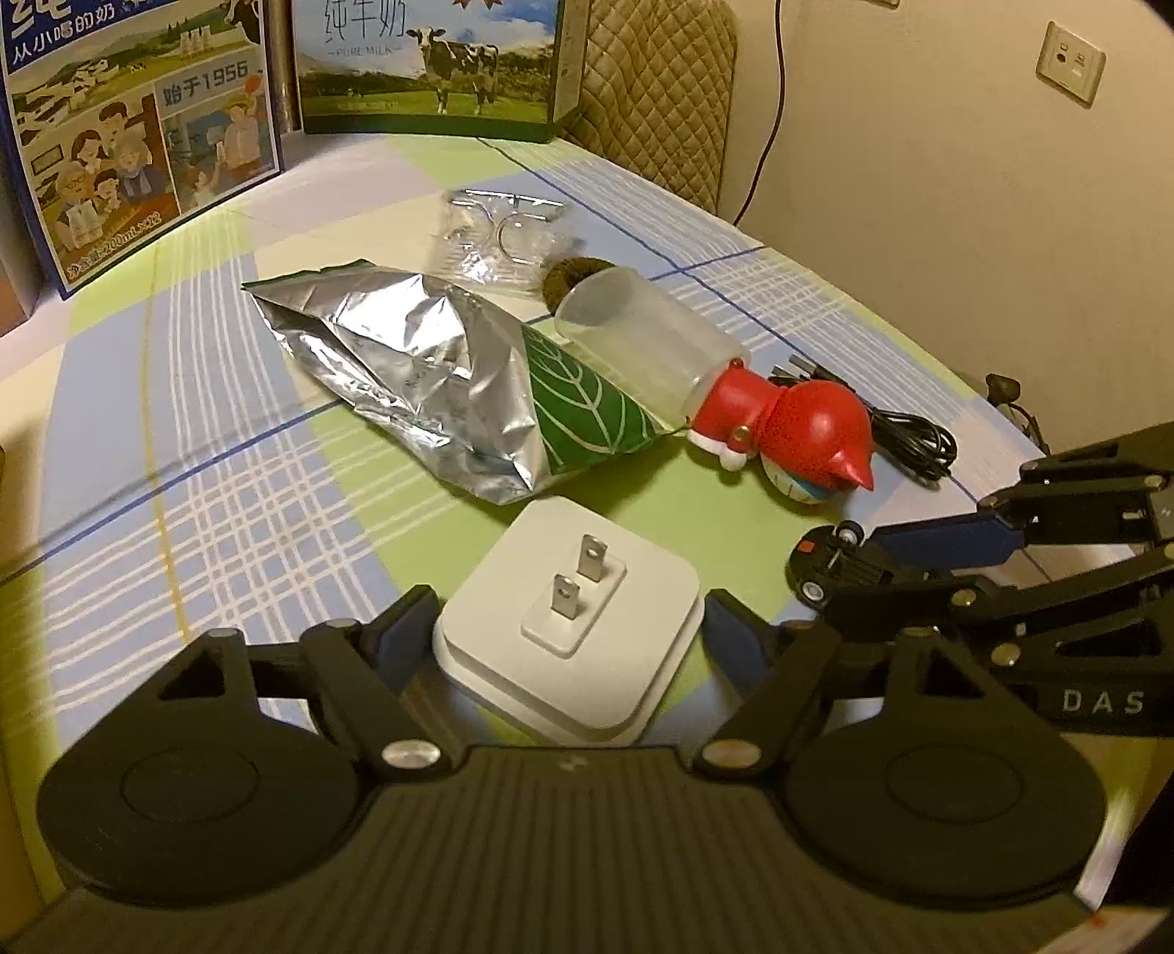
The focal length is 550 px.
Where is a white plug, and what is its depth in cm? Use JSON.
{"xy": [572, 627], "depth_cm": 12.7}
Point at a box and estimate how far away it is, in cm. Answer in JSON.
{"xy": [462, 67], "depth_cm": 39.0}
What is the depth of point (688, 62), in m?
0.65
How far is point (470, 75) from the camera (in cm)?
39.5
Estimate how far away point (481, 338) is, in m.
0.19
